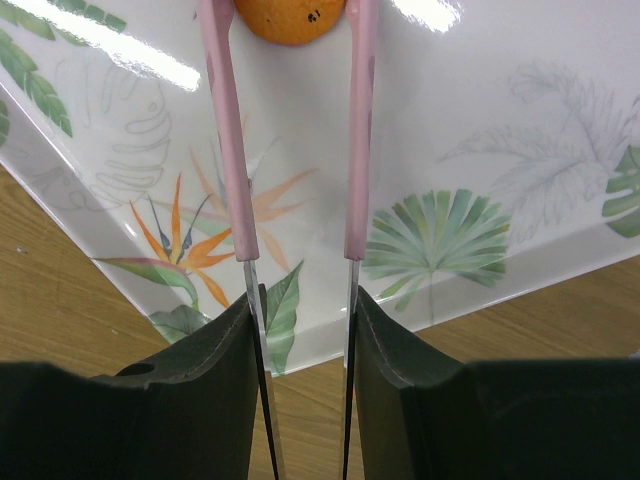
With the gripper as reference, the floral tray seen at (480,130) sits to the right.
